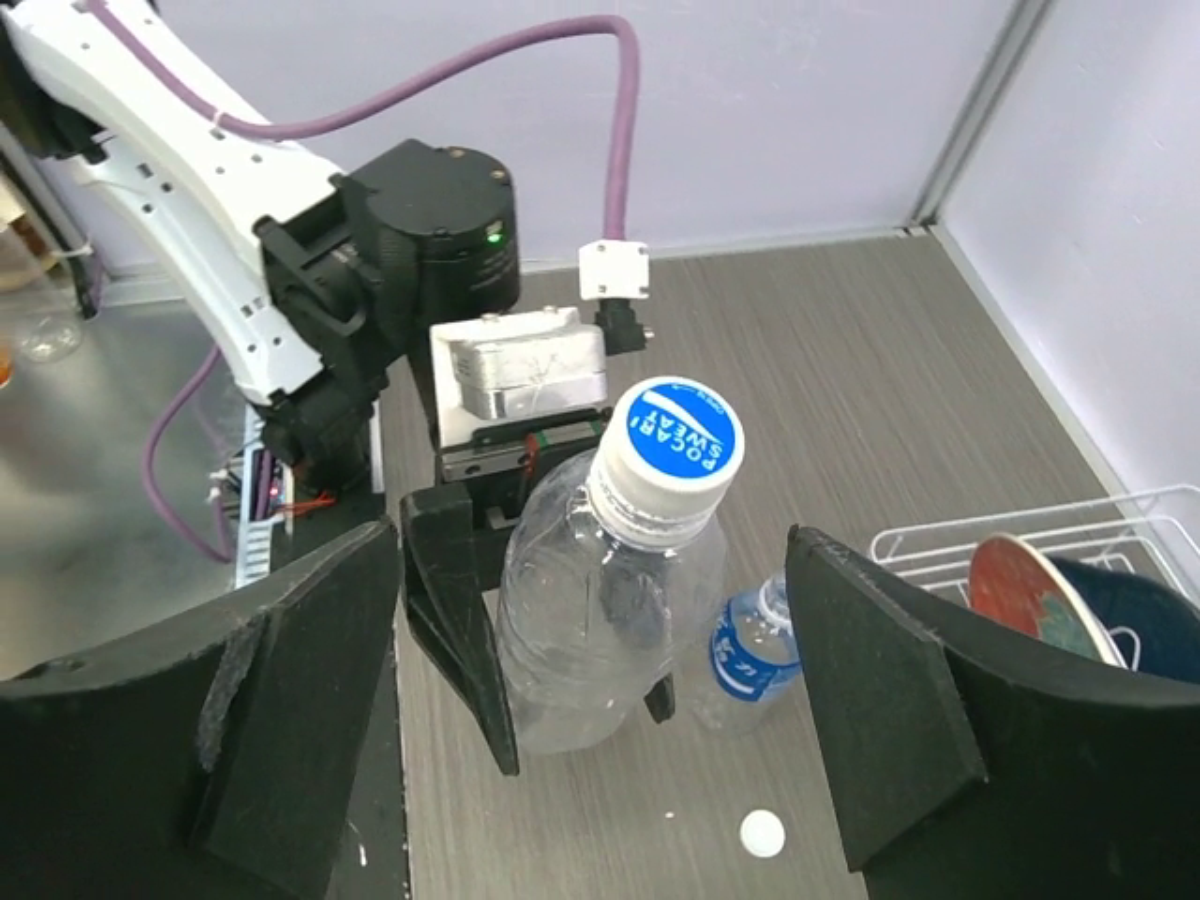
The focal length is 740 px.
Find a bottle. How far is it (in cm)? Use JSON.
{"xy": [614, 563], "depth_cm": 18.0}
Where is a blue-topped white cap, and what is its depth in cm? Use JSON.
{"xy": [672, 445], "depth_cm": 15.0}
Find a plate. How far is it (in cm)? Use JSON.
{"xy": [1019, 589], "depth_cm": 51.9}
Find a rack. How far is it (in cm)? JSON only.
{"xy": [1131, 533], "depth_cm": 69.5}
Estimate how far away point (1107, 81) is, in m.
0.710
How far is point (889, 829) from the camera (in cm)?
9.6
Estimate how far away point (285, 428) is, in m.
0.567
